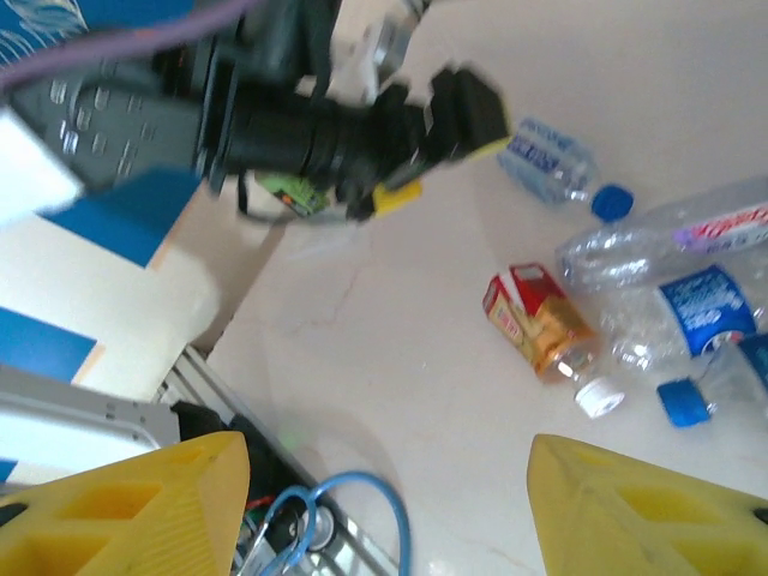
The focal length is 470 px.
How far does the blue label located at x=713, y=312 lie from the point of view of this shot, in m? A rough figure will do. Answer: Roughly 0.31 meters.
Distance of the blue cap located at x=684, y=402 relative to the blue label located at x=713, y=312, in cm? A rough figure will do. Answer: Roughly 6 centimeters.
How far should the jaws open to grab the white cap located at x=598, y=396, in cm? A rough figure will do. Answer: Roughly 3 centimeters.
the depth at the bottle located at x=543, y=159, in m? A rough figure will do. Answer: Roughly 0.44 meters.
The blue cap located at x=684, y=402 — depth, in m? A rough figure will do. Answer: Roughly 0.31 meters.
